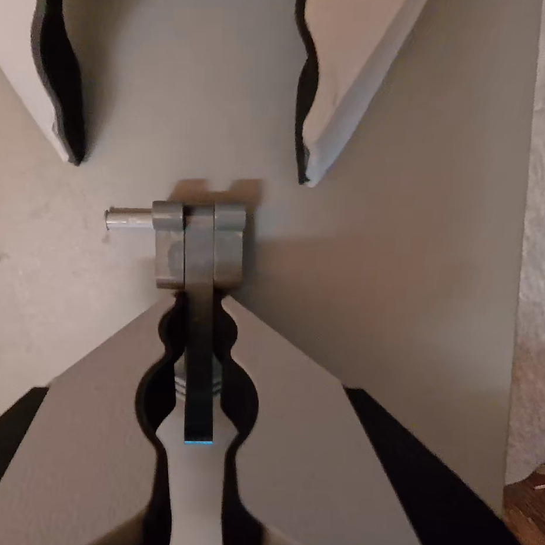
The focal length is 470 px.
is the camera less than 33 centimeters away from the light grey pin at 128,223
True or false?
True.
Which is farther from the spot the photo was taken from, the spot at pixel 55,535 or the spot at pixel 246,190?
The spot at pixel 246,190.
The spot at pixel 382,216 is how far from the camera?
15.4 centimeters.
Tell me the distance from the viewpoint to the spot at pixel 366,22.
9.5 centimeters.
